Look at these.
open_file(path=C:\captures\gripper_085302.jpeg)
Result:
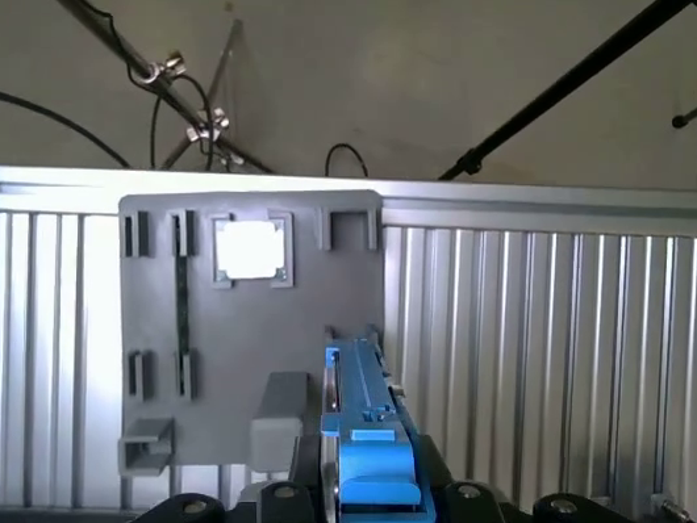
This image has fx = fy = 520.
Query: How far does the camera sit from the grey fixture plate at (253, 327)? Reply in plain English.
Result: Looks like 40.6 cm.
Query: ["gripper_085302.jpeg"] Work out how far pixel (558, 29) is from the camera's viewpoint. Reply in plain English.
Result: Estimated at 127.5 cm.
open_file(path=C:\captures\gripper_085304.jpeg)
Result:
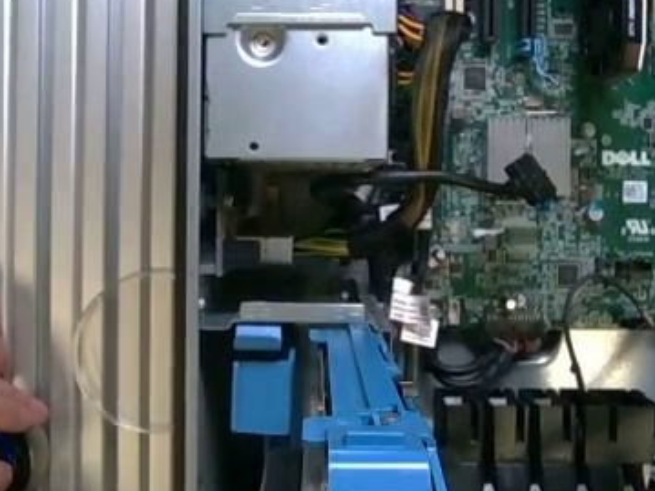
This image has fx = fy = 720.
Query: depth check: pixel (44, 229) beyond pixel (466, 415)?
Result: yep
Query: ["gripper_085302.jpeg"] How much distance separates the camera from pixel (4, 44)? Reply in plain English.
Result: Depth: 117.2 cm.
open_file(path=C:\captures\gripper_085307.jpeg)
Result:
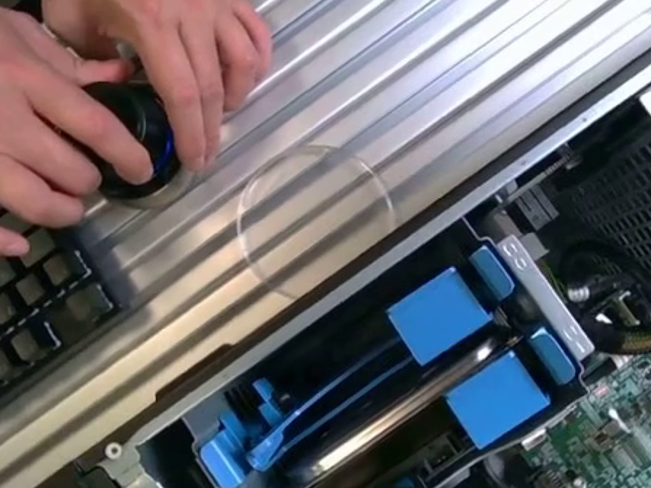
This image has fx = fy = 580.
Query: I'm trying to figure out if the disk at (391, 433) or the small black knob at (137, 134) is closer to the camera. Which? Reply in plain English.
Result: The disk.
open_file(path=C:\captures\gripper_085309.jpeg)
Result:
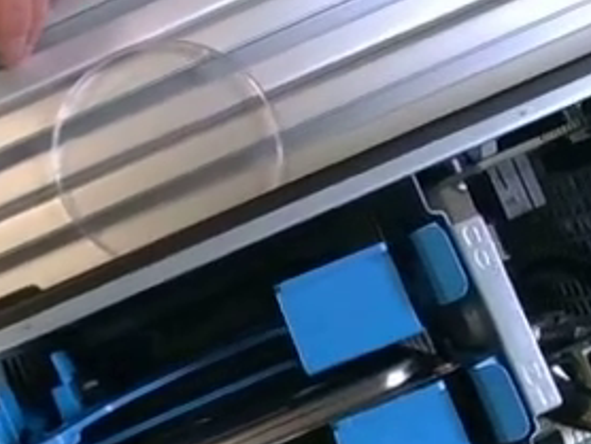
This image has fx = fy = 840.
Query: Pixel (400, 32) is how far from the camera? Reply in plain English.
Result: 36.1 cm from the camera.
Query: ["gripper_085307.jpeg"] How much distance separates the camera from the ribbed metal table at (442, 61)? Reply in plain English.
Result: Around 35.3 cm.
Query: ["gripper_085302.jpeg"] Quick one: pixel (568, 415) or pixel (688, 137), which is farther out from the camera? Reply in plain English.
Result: Pixel (688, 137), by depth.
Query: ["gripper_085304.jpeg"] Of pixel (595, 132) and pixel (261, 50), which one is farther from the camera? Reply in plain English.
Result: Pixel (595, 132).
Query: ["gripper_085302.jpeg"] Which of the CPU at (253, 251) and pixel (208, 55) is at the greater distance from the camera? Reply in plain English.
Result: It's pixel (208, 55).
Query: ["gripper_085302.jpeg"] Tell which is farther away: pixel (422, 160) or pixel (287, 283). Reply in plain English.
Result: Pixel (422, 160) is the more distant one.
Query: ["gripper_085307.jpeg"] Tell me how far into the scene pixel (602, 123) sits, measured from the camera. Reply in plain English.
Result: Roughly 18.6 cm.
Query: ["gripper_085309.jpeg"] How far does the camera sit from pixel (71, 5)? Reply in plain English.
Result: I'd say 34.9 cm.
